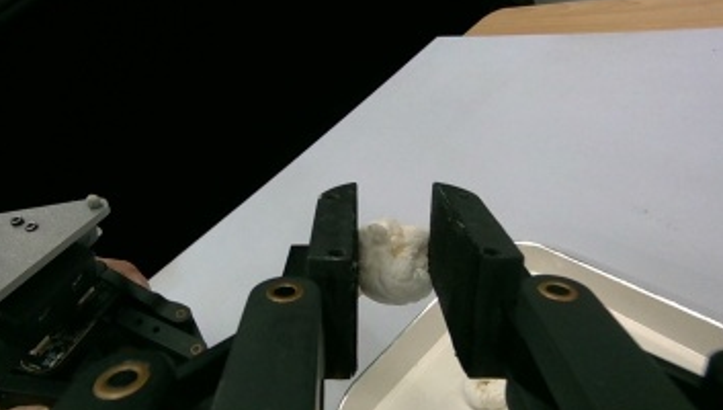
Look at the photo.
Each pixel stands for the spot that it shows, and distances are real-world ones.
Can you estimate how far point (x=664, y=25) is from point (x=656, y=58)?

about 7.3 centimeters

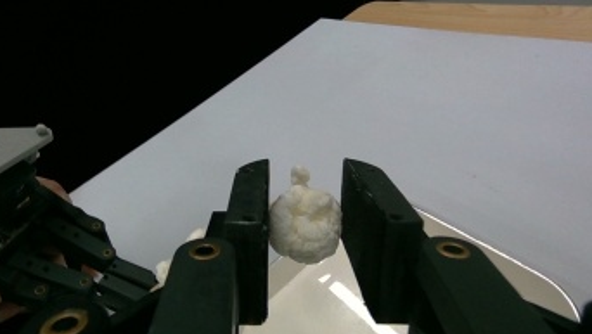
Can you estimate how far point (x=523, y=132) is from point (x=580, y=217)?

about 8.1 centimeters

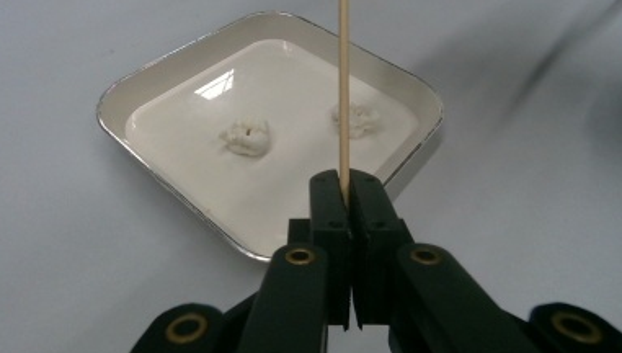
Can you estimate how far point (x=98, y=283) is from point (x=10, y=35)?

about 20.9 centimeters

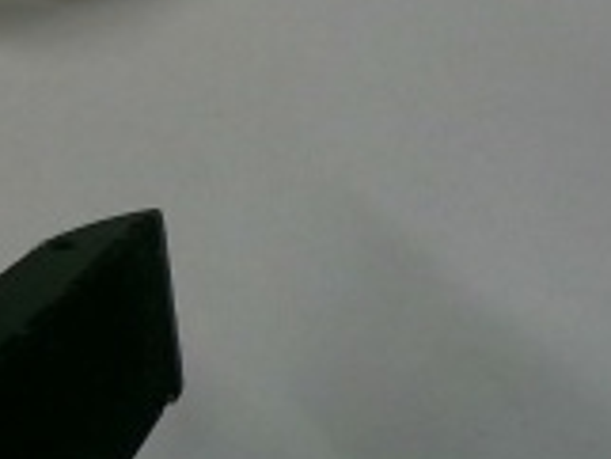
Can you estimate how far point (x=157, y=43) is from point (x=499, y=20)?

about 6.6 centimeters

